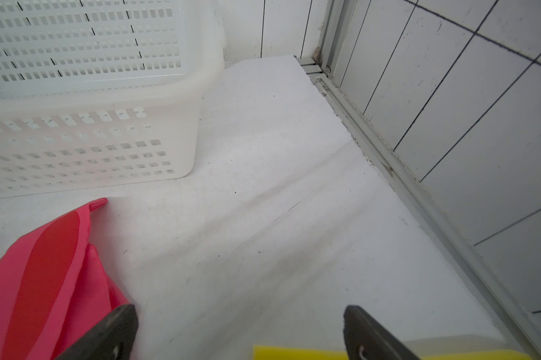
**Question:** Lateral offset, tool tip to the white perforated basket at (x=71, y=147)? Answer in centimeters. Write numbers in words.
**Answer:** left thirteen centimetres

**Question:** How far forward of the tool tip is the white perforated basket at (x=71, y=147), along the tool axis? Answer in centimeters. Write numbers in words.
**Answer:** ten centimetres

